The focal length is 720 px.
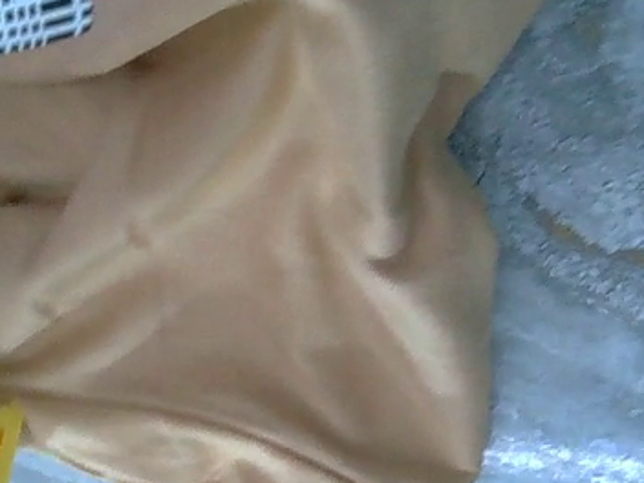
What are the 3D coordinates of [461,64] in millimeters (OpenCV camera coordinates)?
(26, -34, 141)

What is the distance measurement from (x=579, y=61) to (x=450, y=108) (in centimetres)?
2.6

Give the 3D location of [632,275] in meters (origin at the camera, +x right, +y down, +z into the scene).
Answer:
(0.063, 0.007, 0.151)

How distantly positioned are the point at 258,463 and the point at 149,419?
0.093 feet

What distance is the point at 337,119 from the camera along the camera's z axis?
0.136 meters

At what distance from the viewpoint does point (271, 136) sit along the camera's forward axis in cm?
14.3

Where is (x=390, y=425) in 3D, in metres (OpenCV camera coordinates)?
(0.015, 0.041, 0.158)

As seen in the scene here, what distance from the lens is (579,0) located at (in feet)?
0.468

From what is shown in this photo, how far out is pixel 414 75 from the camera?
135 mm

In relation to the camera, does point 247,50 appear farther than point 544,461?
No

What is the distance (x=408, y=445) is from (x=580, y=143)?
73 mm

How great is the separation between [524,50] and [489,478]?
0.098 metres

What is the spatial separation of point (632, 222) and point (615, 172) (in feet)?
0.035

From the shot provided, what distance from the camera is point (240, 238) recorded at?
15.5 cm

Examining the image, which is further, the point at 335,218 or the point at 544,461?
the point at 544,461

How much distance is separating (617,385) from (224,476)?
0.093 meters

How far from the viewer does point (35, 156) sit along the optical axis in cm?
17.5

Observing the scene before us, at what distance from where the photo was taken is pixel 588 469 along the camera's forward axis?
0.164 m

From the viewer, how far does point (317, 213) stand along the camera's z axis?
0.148 metres

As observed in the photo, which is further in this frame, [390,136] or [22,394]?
[22,394]

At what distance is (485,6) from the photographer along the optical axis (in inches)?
5.37
